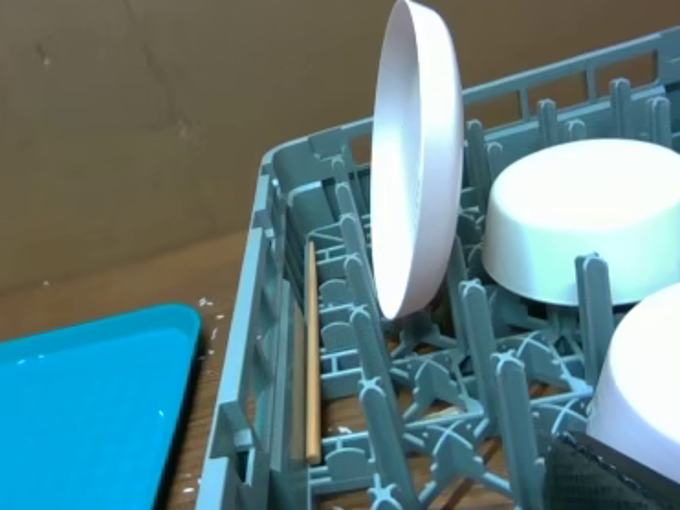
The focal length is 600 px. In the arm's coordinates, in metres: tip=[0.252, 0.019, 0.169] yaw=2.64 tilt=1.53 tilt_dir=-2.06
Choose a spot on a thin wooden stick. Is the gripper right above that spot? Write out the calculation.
Thin wooden stick: pixel (316, 347)
Spot straight below the gripper: below the image
Error right in the image ≈ -0.016 m
Error up in the image ≈ 0.243 m
Image right, in the arm's axes = (cos(yaw), sin(yaw)) = (cos(2.64), sin(2.64)) = (-0.877, 0.481)
Image up, in the arm's axes = (-sin(yaw), cos(yaw)) = (-0.481, -0.877)
Move = error right × image right + error up × image up = -0.016 × (-0.877, 0.481) + 0.243 × (-0.481, -0.877) = (-0.103, -0.221) m
Goal = tip + move = (0.252, 0.019) + (-0.103, -0.221) = (0.149, -0.202) m
Distance to move = √((-0.103)² + (-0.221)²) = 0.244 m
Lined up (within 0.02 m)? 0.244 ≥ 0.02, so no
